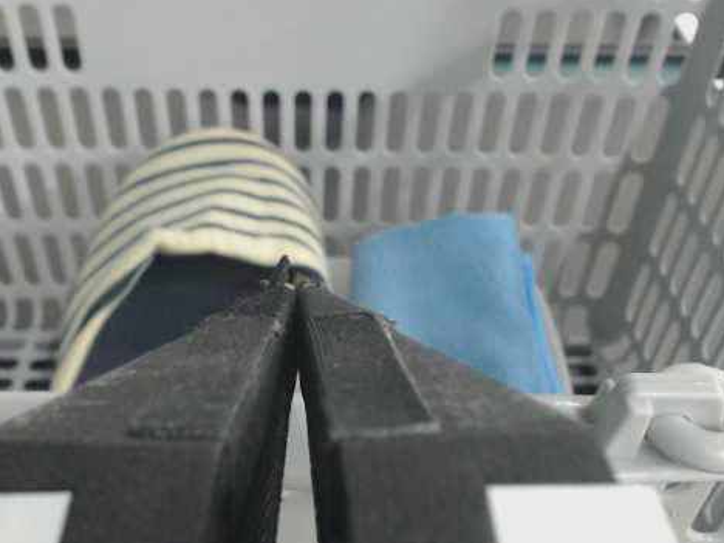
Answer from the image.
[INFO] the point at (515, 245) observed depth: 16.5 inches.
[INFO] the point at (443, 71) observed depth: 16.3 inches.
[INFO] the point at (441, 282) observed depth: 16.0 inches.
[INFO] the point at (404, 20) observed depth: 15.6 inches.
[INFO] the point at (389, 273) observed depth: 16.4 inches.
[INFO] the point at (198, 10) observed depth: 15.3 inches.
